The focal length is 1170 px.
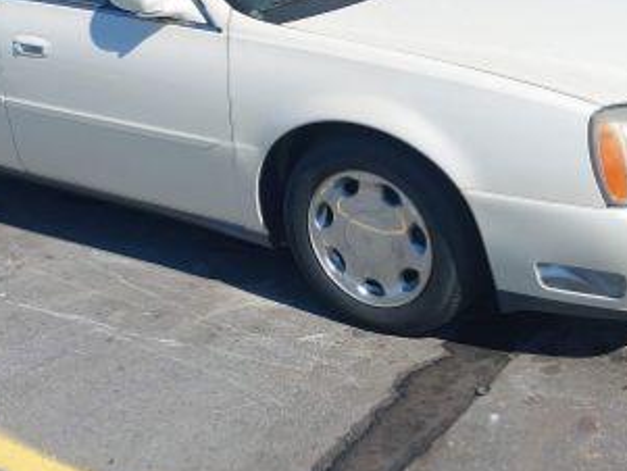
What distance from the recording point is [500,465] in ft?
10.1

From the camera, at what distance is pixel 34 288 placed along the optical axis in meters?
4.46

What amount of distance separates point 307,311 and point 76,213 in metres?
1.59

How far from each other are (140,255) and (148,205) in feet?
1.37

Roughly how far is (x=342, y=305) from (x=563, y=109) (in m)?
1.05

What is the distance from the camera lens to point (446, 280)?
3542 millimetres

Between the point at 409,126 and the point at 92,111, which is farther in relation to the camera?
the point at 92,111

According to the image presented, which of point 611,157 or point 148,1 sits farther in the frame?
point 148,1

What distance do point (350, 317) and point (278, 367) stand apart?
0.33m

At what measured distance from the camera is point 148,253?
4664 mm

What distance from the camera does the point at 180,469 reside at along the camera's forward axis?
3.21 metres

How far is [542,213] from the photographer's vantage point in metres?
3.27

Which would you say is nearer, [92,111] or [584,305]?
[584,305]

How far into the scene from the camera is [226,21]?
3837 mm

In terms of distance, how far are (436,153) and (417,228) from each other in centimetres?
29

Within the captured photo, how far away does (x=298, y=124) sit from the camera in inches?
144

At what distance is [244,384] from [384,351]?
0.45m

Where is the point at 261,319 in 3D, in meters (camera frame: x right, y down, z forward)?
(-0.18, 0.29, 4.01)

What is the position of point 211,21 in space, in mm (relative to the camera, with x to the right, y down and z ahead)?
(-341, -714, 3866)

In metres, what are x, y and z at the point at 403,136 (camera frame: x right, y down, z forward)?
(0.26, -0.29, 3.42)

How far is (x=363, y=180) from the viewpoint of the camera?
3.61 meters
